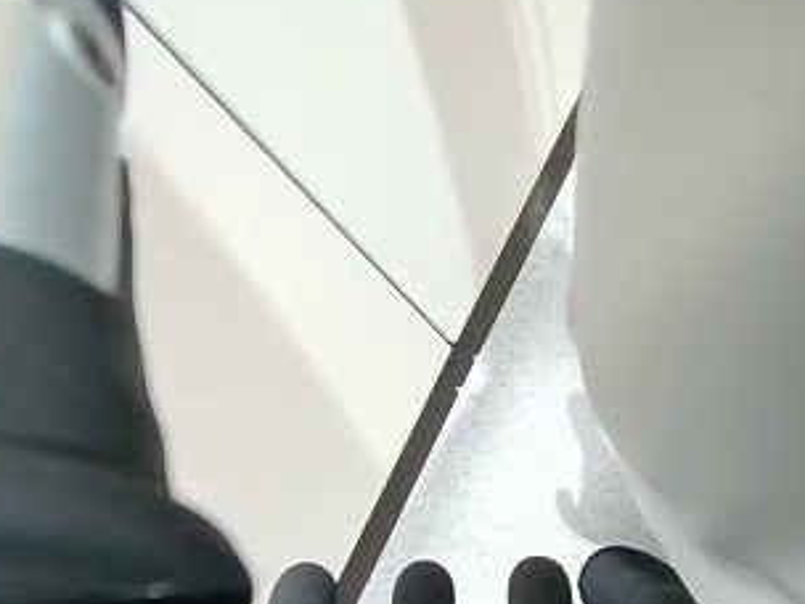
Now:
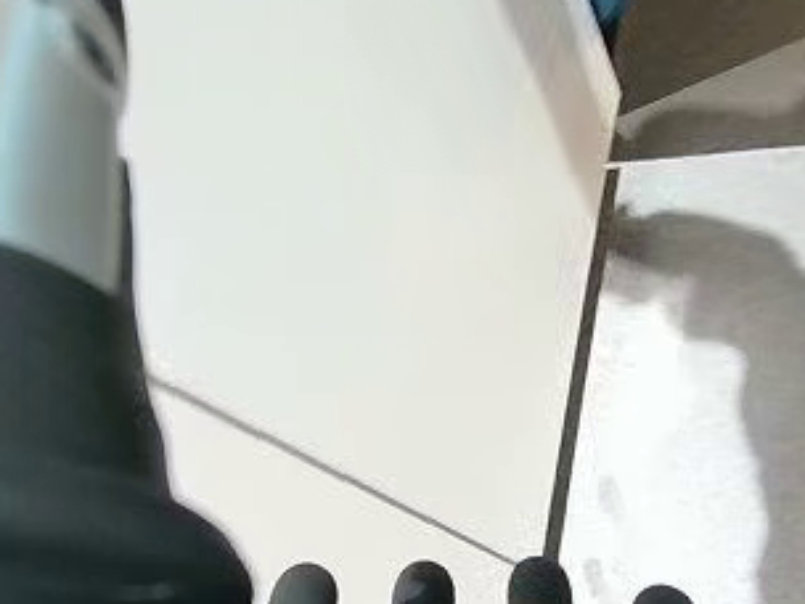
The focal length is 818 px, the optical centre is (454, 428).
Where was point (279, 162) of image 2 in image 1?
out of view
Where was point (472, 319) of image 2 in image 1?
[441, 49]
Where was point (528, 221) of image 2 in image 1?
out of view
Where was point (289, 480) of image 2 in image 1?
[197, 129]
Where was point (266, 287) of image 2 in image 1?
out of view
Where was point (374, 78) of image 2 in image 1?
out of view
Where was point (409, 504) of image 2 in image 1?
[323, 212]
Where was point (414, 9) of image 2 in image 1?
out of view
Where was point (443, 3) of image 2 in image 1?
out of view
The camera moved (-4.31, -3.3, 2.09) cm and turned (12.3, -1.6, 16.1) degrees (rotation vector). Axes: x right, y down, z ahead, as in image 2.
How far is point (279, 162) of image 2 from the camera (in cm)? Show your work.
In image 1: out of view, so can't triangulate
Estimated depth ≈ 29.3 cm
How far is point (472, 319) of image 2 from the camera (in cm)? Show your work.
In image 1: (441, 49)
Lens distortion: small
Without the rotation = (441, 49) rotated by (-12.3, 1.6, -16.1) degrees = (390, 258)
Disparity in x = 390 - 472 = -82 px
Pixels from centre = 390 - 454 = -64 px
Depth = (focal length · move right - pixels from centre · move ahead) / disparity = (818 · (-4.31) - (-64) · 2.09) / (-82) = (-3525.58 - (-133.76)) / (-82) = -3391.82 / (-82) = 41.4 cm
